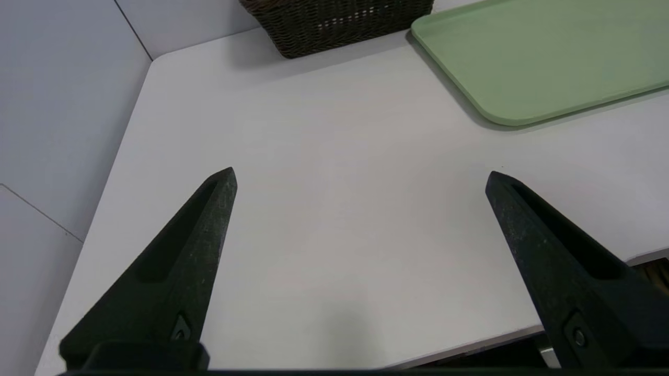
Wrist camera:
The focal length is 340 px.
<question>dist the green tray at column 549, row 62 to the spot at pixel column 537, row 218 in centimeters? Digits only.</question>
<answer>37.4</answer>
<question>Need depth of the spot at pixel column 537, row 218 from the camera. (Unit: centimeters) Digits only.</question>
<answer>9.5</answer>
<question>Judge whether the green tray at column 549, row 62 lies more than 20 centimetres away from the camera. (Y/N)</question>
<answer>Y</answer>
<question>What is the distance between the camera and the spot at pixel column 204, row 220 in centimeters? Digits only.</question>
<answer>9.3</answer>
